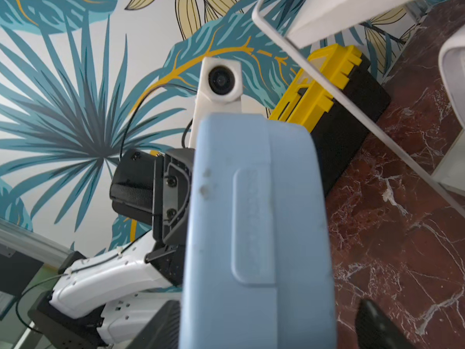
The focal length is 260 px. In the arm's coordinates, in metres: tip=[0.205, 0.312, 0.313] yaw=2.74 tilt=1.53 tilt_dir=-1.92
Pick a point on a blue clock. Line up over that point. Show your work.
Blue clock: pixel (255, 256)
Going straight down, the gripper lands: below the picture
Error right in the picture: about 0.024 m
Error up in the picture: about -0.005 m (measured parallel to the ground, though from here the point appears above the landing spot)
Picture right, in the arm's axes = (cos(yaw), sin(yaw)) = (cos(2.74), sin(2.74)) = (-0.920, 0.391)
Picture up, in the arm's axes = (-sin(yaw), cos(yaw)) = (-0.391, -0.920)
Move = error right * picture right + error up * picture up = 0.024 * (-0.920, 0.391) + (-0.005) * (-0.391, -0.920) = (-0.020, 0.014) m
New position = tip + move = (0.205, 0.312) + (-0.020, 0.014) = (0.185, 0.326) m
Length of the move = sqrt((-0.020)^2 + 0.014^2) = 0.024 m
Lined up to begin with (within 0.02 m)? 0.024 >= 0.02, so no
